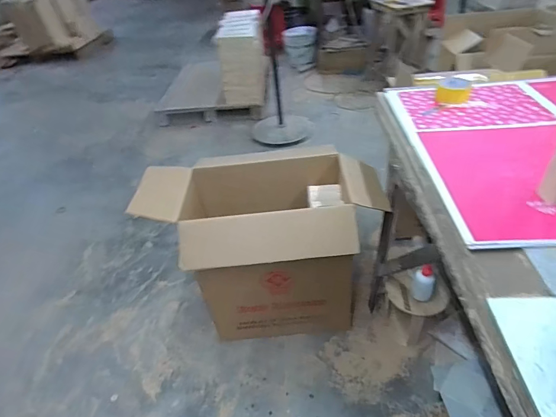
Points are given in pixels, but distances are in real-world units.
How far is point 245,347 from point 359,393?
39.8 cm

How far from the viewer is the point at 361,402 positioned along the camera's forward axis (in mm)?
1077

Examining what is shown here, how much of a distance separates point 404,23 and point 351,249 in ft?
7.109

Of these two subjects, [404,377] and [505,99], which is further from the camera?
[404,377]

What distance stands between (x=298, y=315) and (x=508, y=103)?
90.9 centimetres

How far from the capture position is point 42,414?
1.147 metres

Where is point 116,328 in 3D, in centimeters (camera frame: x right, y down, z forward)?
(-60.2, 45.0, 136.5)

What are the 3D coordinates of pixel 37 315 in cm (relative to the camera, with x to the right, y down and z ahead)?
(-95.9, 42.8, 146.9)

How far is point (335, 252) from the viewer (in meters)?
0.923

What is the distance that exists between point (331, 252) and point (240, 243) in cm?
23.8

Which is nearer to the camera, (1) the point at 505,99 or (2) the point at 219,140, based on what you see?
(1) the point at 505,99

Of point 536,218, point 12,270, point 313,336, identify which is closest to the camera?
point 536,218

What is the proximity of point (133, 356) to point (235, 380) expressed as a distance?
38.2 centimetres

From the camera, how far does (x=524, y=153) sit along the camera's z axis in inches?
29.58

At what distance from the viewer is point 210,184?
118.5cm

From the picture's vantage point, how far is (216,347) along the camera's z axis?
1.250 metres

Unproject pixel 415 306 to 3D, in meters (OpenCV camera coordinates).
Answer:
(0.414, 0.295, 1.060)

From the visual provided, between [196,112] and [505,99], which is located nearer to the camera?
[505,99]

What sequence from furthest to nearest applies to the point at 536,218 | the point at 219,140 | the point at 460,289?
the point at 219,140
the point at 536,218
the point at 460,289

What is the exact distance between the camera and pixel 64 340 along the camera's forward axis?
1358mm

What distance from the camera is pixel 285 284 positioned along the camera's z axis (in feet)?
3.540

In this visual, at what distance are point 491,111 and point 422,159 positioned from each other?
0.334 m

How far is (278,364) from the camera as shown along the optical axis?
3.891ft
